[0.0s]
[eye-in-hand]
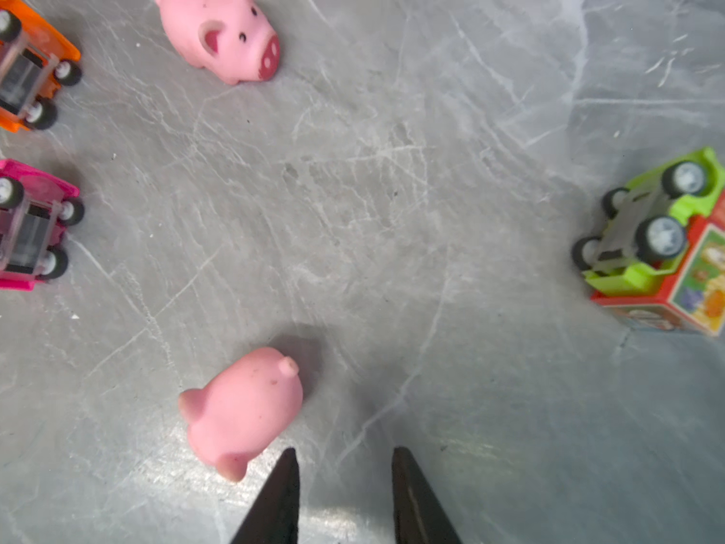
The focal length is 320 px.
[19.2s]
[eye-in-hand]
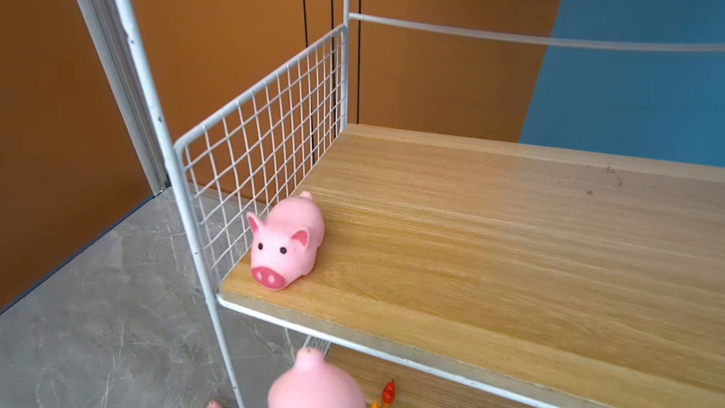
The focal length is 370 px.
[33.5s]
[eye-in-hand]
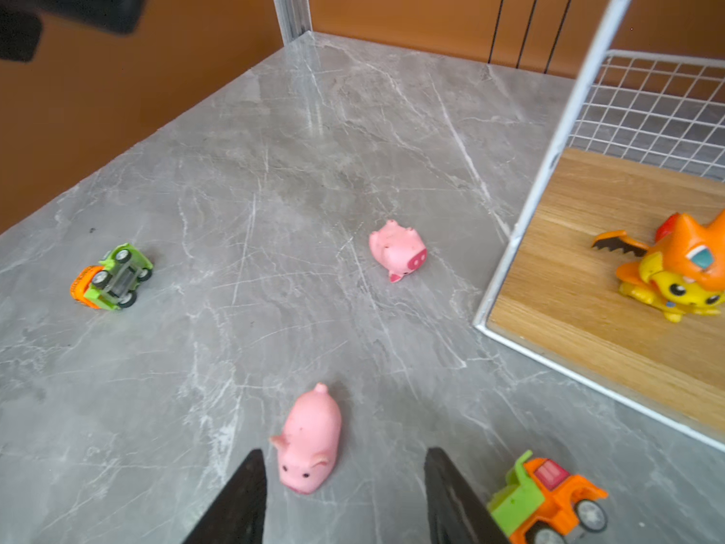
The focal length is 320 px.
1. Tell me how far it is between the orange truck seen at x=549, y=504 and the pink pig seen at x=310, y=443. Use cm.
10.9 centimeters
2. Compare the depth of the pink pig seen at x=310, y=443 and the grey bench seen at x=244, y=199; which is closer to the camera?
The pink pig
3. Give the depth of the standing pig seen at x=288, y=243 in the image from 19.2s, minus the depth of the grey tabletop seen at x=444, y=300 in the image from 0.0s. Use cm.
3.5 centimeters
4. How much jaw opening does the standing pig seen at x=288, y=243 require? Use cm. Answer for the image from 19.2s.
3.8 centimeters
